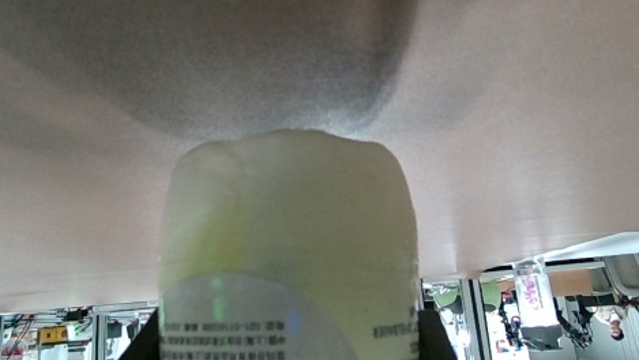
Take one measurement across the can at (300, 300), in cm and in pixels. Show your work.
Real span: about 6.5 cm
Edge pixels: (160, 300), (418, 300)
Span in the image = 418 - 160 = 258 px
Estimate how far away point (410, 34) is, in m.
0.115
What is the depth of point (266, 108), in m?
0.148
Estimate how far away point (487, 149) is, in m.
0.211
